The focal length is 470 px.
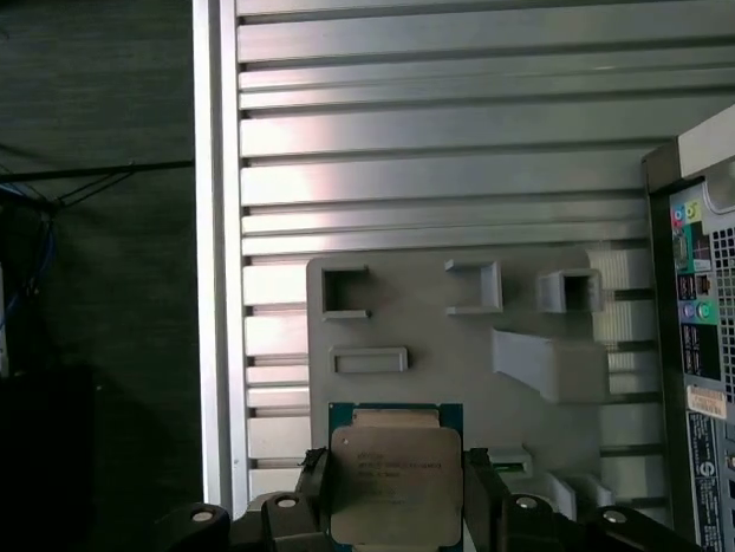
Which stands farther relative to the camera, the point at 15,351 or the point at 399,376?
the point at 15,351

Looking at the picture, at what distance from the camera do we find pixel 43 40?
4.300 ft

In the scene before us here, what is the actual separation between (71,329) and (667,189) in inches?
53.37

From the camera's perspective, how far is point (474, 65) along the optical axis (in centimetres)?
37.8

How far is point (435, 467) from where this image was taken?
151 millimetres

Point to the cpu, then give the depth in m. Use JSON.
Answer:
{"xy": [395, 479], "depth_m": 0.151}

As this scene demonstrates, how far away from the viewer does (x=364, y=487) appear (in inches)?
5.94

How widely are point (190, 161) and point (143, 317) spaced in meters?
0.431

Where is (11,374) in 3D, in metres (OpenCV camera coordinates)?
(-0.788, 0.217, 1.023)

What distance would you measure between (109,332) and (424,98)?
115.3 cm

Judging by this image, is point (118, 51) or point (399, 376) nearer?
point (399, 376)

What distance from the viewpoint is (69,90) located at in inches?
50.98

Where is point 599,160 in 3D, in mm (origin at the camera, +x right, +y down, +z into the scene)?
(183, -91, 369)

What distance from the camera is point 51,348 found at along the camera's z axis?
1.226 metres

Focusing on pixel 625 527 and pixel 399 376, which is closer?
pixel 625 527

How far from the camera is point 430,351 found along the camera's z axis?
0.358 m

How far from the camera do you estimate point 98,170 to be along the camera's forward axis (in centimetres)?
108.4

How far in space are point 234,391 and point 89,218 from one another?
112.3 centimetres
